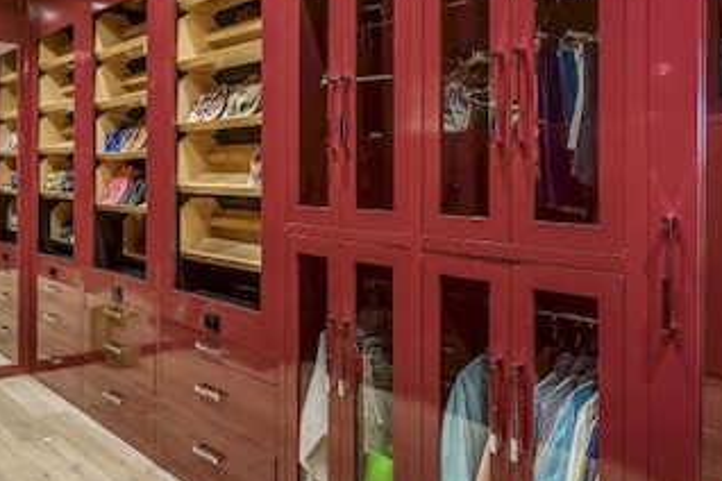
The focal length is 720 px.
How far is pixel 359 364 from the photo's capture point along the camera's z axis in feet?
7.03

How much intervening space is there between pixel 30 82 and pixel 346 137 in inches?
115

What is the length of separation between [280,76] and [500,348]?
1.15 m

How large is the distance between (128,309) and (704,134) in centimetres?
256

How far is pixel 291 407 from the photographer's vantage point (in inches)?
93.5

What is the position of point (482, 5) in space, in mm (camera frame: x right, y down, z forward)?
(290, -574, 1756)

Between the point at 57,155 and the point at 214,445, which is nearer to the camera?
the point at 214,445

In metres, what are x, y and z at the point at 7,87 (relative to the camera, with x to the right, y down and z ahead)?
(-2.34, -1.01, 4.48)

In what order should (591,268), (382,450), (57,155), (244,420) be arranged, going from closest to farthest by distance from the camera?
(591,268) < (382,450) < (244,420) < (57,155)

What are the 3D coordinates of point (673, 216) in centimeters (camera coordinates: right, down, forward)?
(60, -5, 146)

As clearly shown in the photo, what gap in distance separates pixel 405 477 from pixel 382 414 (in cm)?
20

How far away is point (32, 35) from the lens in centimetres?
414

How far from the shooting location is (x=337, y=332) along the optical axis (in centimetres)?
218

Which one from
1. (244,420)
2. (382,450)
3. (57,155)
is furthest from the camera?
(57,155)

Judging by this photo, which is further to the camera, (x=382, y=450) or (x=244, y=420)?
(x=244, y=420)

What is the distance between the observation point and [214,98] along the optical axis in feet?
9.49

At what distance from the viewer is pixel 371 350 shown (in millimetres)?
2145

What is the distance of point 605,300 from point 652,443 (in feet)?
0.95

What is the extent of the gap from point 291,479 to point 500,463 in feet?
2.85

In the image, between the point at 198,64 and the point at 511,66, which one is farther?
the point at 198,64

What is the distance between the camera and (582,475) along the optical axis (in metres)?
1.68

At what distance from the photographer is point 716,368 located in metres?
1.57

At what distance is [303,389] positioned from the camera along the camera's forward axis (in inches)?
92.7
